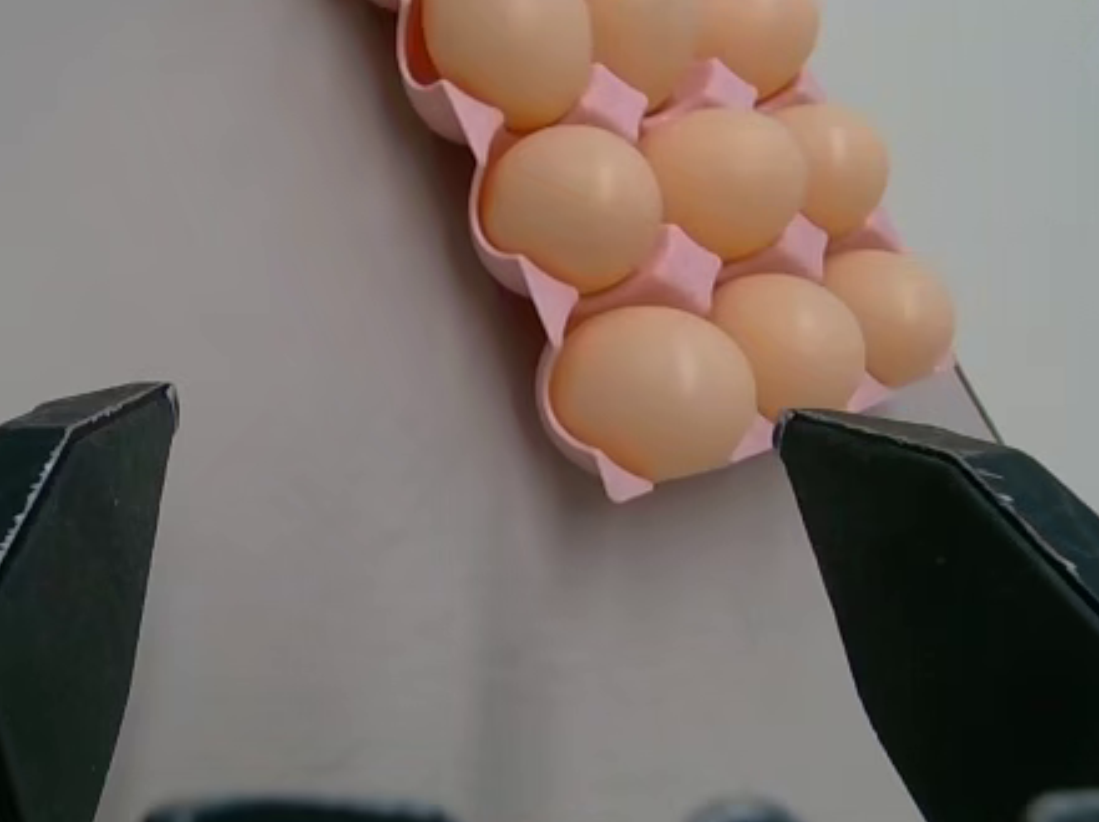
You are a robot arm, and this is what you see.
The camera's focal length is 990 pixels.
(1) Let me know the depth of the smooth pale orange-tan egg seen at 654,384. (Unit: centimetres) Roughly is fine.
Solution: 21
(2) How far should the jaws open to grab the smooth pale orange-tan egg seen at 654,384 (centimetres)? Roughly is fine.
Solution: 4
